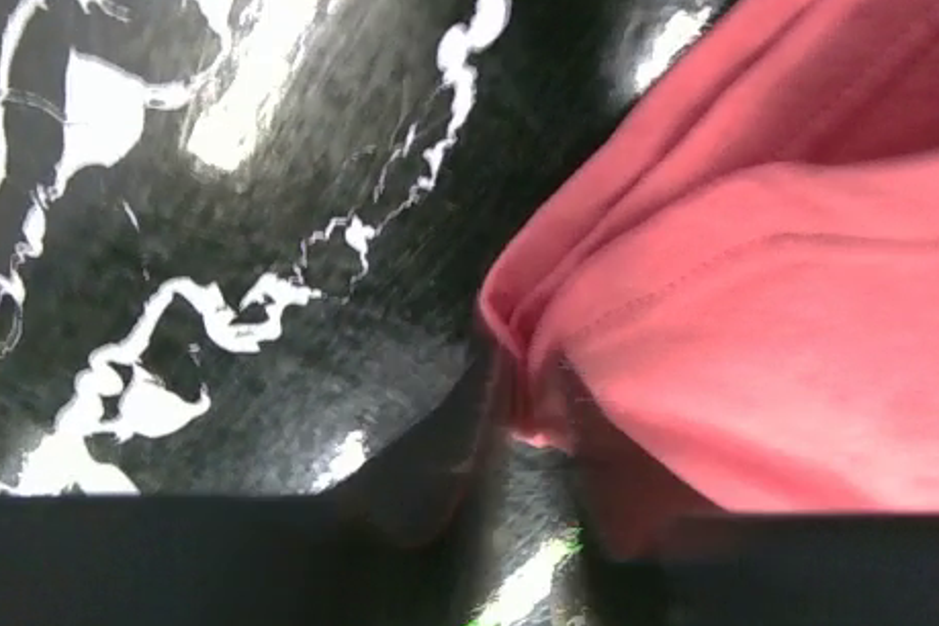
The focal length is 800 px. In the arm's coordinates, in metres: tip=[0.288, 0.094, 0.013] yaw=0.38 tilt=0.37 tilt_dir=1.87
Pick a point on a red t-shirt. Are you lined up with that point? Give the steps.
Red t-shirt: at (868, 269)
Spot straight below the gripper: (526, 368)
Gap right in the picture ≈ 0.057 m
Gap up in the picture ≈ 0.025 m
Picture right, in the arm's axes = (cos(yaw), sin(yaw)) = (cos(0.38), sin(0.38)) = (0.929, 0.371)
Picture up, in the arm's axes = (-sin(yaw), cos(yaw)) = (-0.371, 0.929)
Move = gap right * picture right + gap up * picture up = 0.057 * (0.929, 0.371) + 0.025 * (-0.371, 0.929) = (0.044, 0.044) m
Goal = tip + move = (0.288, 0.094) + (0.044, 0.044) = (0.332, 0.138) m
Distance to move = sqrt(0.044^2 + 0.044^2) = 0.062 m
Lined up (within 0.02 m)? 0.062 >= 0.02, so no
